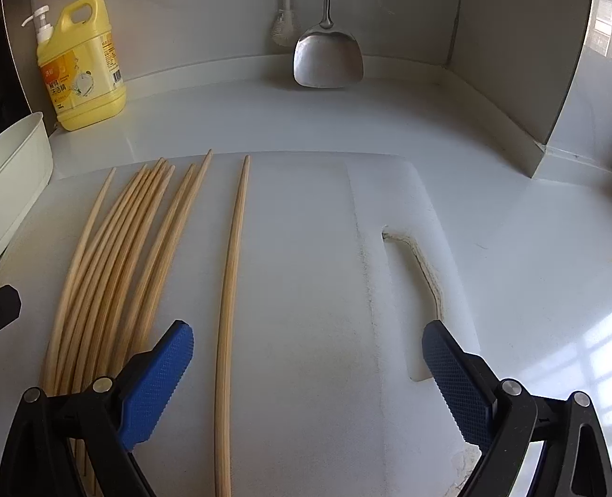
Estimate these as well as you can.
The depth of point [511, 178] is 249 mm.
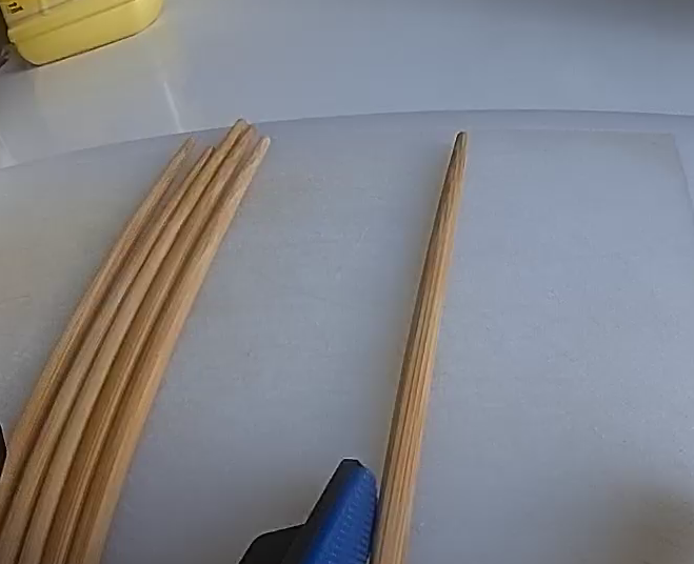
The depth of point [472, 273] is 168 mm.
